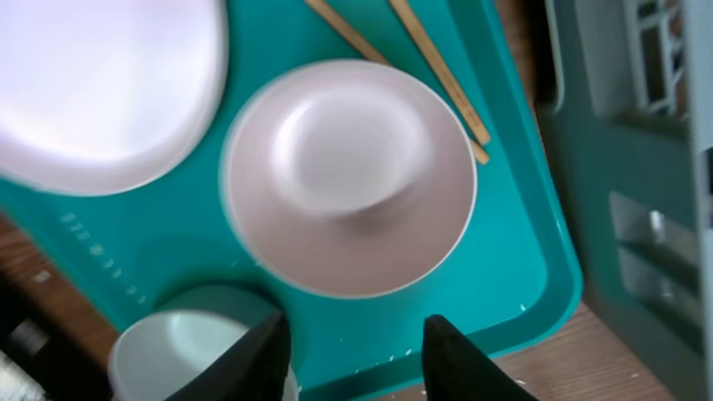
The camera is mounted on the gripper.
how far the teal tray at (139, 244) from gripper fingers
The teal tray is 21.1 cm away.

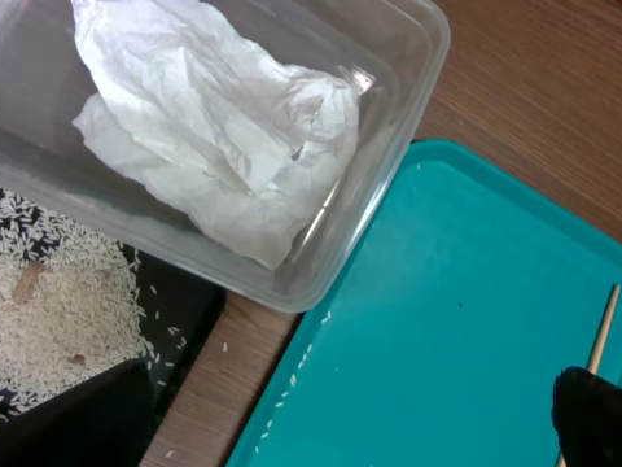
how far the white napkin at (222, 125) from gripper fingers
The white napkin at (222, 125) is 19.9 cm away.

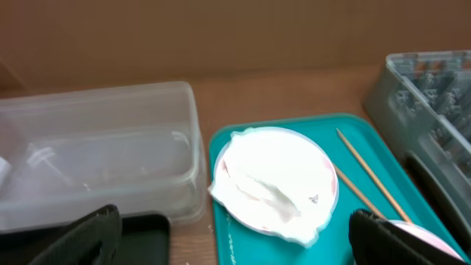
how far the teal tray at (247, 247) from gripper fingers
The teal tray is 25.3 cm away.

